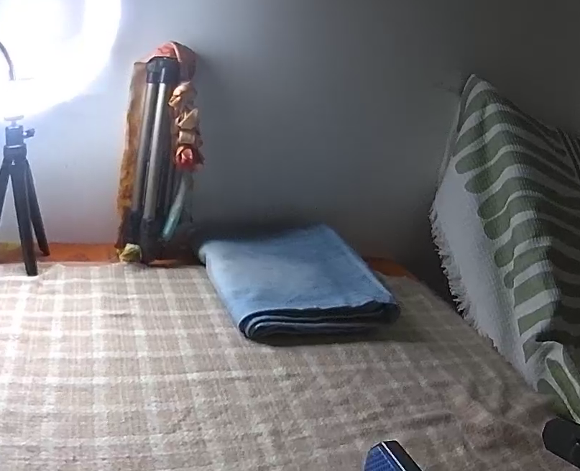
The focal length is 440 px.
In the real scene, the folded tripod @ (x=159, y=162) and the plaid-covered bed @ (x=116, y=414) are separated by 343 mm, point to point.
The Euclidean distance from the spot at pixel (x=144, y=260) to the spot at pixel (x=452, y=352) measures 461 mm.
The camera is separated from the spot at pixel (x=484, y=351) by 635 mm.
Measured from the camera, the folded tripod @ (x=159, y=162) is 567 mm away.
